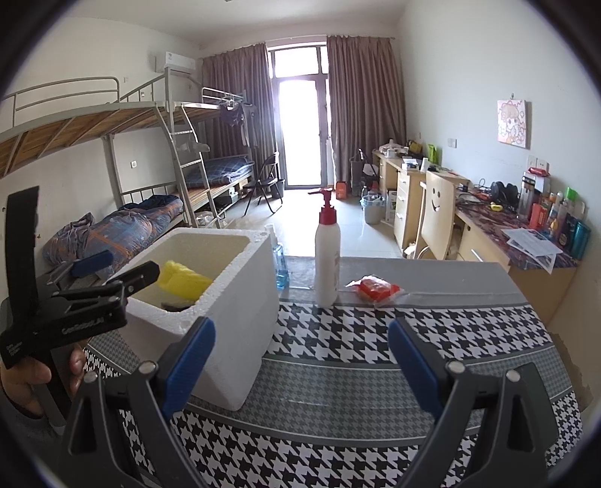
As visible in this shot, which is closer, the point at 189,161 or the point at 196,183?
the point at 189,161

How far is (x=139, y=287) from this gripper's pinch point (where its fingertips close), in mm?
122

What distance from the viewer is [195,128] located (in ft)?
10.35

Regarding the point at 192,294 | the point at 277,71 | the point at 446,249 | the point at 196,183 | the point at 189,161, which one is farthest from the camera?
the point at 277,71

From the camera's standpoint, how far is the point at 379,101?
2813mm

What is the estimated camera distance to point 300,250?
2107 mm

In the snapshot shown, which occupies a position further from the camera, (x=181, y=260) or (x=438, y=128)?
(x=438, y=128)

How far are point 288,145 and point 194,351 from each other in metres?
3.93

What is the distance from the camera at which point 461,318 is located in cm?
32.6

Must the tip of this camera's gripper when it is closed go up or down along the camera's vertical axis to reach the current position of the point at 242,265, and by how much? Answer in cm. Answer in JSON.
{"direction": "up", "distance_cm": 2.7}

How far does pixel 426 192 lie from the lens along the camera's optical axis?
1139 millimetres

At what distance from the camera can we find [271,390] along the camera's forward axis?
259 mm

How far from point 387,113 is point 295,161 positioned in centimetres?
174.1

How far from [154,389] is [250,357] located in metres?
0.21

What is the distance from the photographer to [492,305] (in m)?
0.34

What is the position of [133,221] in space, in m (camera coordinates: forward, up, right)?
(1.176, 0.218, -1.066)

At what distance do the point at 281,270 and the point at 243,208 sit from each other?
2.92 meters

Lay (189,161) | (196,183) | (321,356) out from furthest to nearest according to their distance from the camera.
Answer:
(196,183), (189,161), (321,356)

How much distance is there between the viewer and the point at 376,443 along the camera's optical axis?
0.599 feet

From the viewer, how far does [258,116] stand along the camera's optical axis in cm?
316.5

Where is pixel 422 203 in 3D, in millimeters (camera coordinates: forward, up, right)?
(1294, 335, 773)

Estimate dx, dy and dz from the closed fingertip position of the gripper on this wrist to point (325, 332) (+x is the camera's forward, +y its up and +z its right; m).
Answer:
(0.215, -0.082, 0.037)

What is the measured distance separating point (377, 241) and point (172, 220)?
6.257ft

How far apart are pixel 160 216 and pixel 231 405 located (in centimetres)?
173.2

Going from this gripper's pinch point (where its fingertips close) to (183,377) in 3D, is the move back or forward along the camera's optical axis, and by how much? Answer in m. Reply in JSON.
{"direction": "back", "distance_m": 0.057}

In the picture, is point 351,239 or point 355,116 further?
point 355,116

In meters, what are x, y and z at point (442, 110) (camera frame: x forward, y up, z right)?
(1.658, 1.476, 1.433)
